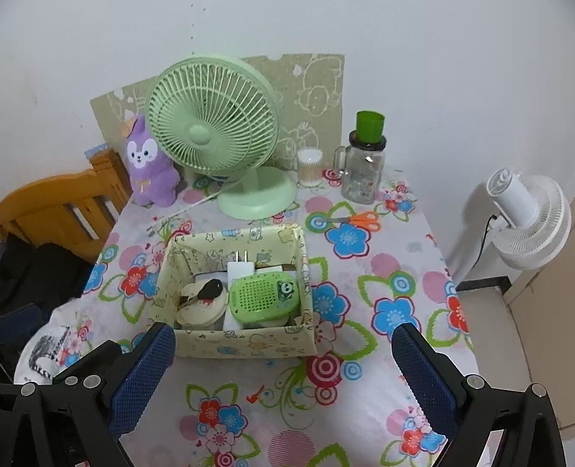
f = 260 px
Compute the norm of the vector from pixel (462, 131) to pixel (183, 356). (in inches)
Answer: 30.4 in
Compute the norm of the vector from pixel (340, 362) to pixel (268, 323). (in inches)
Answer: 4.4 in
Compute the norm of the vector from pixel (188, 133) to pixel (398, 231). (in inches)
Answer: 16.0 in
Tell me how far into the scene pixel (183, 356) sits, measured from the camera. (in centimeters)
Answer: 31.7 cm
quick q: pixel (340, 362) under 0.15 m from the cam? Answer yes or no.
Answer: No
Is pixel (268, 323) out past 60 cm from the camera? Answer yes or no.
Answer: No
